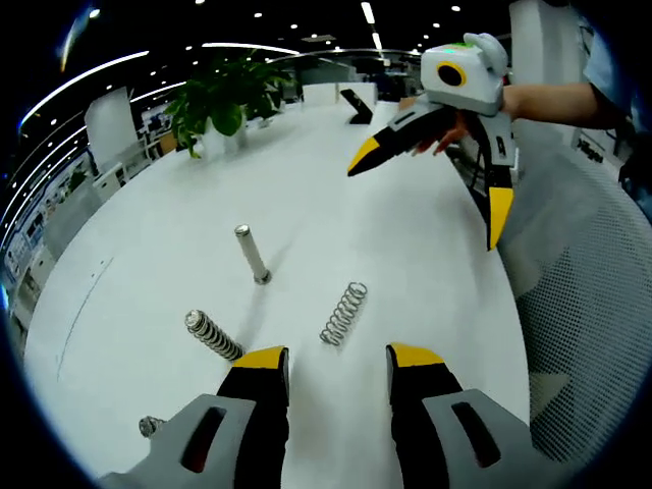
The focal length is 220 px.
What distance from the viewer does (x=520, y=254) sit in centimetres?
17.7

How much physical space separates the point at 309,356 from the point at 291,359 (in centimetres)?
1.3

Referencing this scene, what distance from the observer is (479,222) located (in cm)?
23.9

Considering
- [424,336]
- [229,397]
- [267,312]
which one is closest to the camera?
[229,397]

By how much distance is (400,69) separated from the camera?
144.58 inches

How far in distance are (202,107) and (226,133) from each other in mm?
105

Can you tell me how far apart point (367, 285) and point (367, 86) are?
134.2cm

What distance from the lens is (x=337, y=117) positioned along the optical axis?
0.768 metres

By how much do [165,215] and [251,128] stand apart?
64.2 cm

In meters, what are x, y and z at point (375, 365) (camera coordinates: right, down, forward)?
(0.028, 0.081, 0.133)

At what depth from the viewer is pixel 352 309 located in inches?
6.54

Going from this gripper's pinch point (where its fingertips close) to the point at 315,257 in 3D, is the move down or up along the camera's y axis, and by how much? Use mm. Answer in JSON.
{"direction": "up", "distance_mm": 50}

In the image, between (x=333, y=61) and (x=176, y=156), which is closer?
(x=176, y=156)

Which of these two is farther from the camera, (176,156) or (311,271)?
(176,156)

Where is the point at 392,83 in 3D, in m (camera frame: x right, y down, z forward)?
(1.295, -3.742, 3.741)

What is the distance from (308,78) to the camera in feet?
14.056

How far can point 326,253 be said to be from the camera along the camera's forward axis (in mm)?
214

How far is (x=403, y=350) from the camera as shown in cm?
9.4

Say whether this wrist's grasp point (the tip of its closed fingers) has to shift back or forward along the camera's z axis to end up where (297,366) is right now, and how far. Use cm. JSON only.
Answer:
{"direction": "forward", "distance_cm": 2.0}

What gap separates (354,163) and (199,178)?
387 millimetres

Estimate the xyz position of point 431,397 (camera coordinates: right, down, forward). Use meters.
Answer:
(0.034, 0.053, 0.057)

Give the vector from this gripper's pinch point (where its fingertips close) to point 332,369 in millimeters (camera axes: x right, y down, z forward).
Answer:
(-5, 25, 17)

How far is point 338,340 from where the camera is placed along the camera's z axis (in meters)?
0.148

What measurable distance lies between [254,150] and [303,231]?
397 millimetres

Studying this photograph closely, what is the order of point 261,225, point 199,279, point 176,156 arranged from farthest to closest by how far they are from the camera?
point 176,156, point 261,225, point 199,279

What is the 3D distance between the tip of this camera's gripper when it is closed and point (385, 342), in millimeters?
45

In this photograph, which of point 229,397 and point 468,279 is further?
point 468,279
